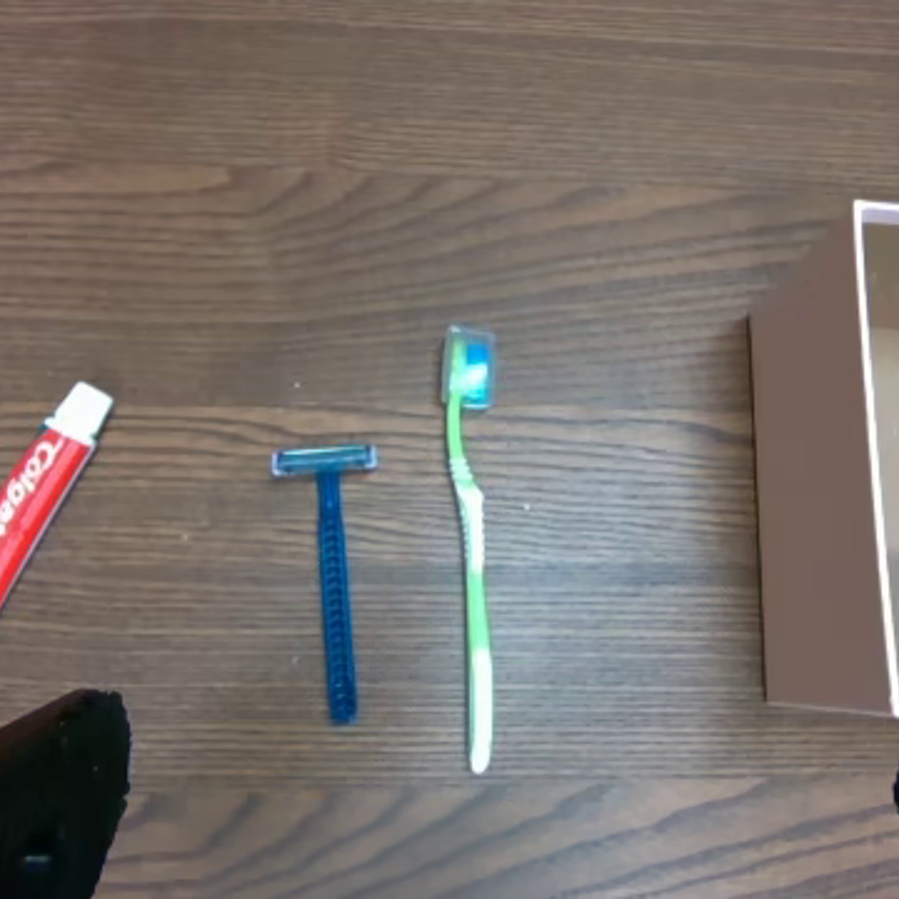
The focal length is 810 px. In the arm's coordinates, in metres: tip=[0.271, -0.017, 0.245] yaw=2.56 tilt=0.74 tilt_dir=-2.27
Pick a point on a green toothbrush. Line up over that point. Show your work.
Green toothbrush: at (470, 345)
Spot straight below the gripper: (437, 700)
Offset right in the picture ~ 0.010 m
Offset up in the picture ~ 0.155 m
Picture right, in the arm's axes = (cos(yaw), sin(yaw)) = (cos(2.56), sin(2.56)) = (-0.836, 0.549)
Picture up, in the arm's axes = (-sin(yaw), cos(yaw)) = (-0.549, -0.836)
Move = offset right * picture right + offset up * picture up = 0.010 * (-0.836, 0.549) + 0.155 * (-0.549, -0.836) = (-0.093, -0.124) m
Goal = tip + move = (0.271, -0.017) + (-0.093, -0.124) = (0.178, -0.141) m
Distance to move = sqrt((-0.093)**2 + (-0.124)**2) = 0.155 m
Lined up already (within 0.02 m)? 0.155 >= 0.02, so no
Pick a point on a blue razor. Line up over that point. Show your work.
Blue razor: at (315, 460)
Spot straight below the gripper: (437, 700)
Offset right in the picture ~ -0.055 m
Offset up in the picture ~ 0.097 m
Picture right, in the arm's axes = (cos(yaw), sin(yaw)) = (cos(2.56), sin(2.56)) = (-0.836, 0.549)
Picture up, in the arm's axes = (-sin(yaw), cos(yaw)) = (-0.549, -0.836)
Move = offset right * picture right + offset up * picture up = -0.055 * (-0.836, 0.549) + 0.097 * (-0.549, -0.836) = (-0.007, -0.111) m
Goal = tip + move = (0.271, -0.017) + (-0.007, -0.111) = (0.264, -0.128) m
Distance to move = sqrt((-0.007)**2 + (-0.111)**2) = 0.111 m
Lined up already (within 0.02 m)? 0.111 >= 0.02, so no
